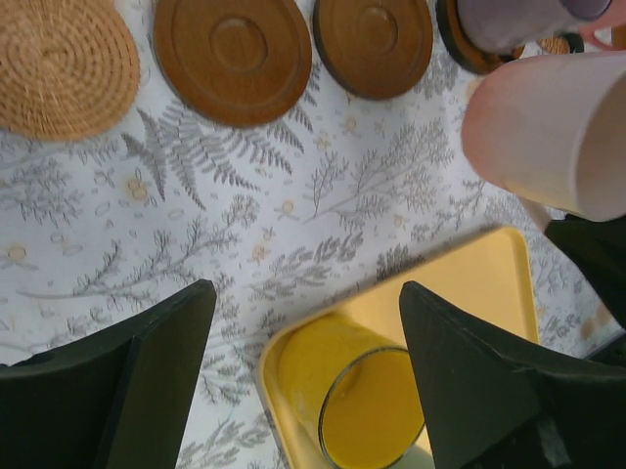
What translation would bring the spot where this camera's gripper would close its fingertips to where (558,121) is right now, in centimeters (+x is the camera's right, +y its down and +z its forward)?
(12.4, -7.7, 3.7)

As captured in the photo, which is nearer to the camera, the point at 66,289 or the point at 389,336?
the point at 66,289

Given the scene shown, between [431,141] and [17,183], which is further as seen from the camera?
[431,141]

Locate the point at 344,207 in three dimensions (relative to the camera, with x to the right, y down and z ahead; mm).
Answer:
(24, -27, 318)

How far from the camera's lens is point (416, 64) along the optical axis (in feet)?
1.052

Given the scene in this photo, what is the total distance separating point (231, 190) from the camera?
0.277 metres

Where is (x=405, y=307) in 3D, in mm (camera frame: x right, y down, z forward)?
(34, 25, 143)

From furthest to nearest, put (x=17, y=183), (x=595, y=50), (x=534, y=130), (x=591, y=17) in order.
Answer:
(x=595, y=50) > (x=591, y=17) > (x=17, y=183) > (x=534, y=130)

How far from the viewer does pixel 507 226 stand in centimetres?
40.5

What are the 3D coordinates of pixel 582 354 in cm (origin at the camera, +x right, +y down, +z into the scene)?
(35.1, 15.0, 49.4)

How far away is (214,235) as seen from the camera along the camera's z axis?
0.276 m

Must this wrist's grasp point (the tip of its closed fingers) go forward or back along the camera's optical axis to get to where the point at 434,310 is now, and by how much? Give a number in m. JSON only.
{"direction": "back", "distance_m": 0.039}

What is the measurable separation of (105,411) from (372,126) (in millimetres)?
294

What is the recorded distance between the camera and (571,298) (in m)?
0.470

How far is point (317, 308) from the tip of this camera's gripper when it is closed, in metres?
0.173

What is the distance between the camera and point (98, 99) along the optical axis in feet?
0.752

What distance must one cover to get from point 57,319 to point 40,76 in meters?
0.147

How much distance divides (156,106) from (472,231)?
1.009 ft

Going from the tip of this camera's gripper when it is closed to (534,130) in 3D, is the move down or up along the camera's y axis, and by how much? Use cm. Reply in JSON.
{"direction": "up", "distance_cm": 7.6}

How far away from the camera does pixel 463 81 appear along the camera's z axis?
1.173 ft

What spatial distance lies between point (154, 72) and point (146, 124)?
34mm

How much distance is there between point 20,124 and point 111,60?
64 millimetres

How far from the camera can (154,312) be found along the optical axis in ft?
0.351

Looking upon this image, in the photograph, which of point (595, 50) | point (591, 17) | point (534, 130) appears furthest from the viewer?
point (595, 50)

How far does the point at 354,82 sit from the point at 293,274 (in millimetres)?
159

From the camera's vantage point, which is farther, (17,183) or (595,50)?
(595,50)

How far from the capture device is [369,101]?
31.7 cm
